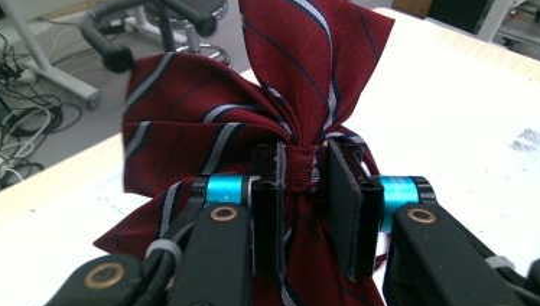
The spot at (325, 119) appears at a camera distance of 4 inches.
The segment joining the spot at (513, 20) and the spot at (433, 223) has a length of 99 inches.
The spot at (436, 62) is at a depth of 19 inches.
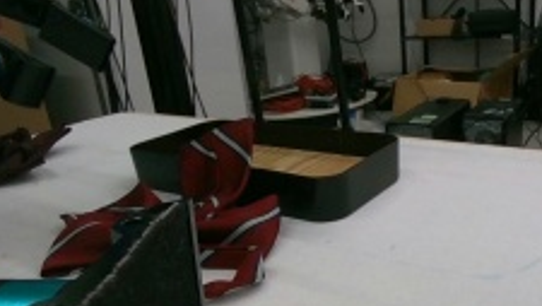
The spot at (232, 63) appears at a camera distance of 81 inches.
The segment joining the spot at (374, 27) and the spot at (220, 59) has a length of 63 inches.
The spot at (220, 59) is at a depth of 79 inches.
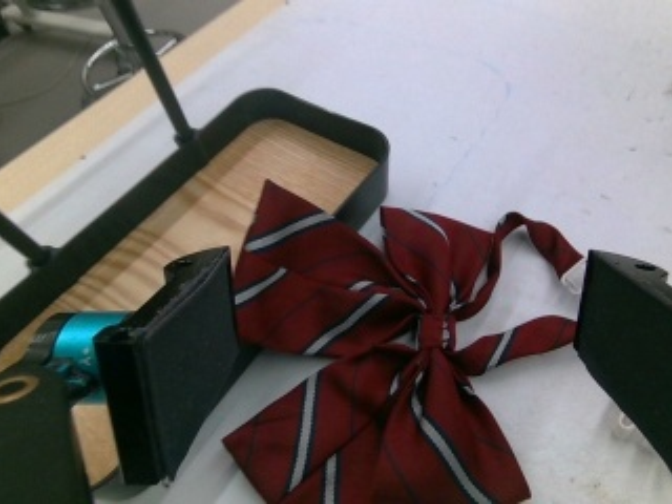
The spot at (280, 49) appears at a camera distance of 13 inches.
The segment joining the spot at (196, 219) and the spot at (322, 190) has a length of 3 inches.
The spot at (297, 158) is at a depth of 10 inches.
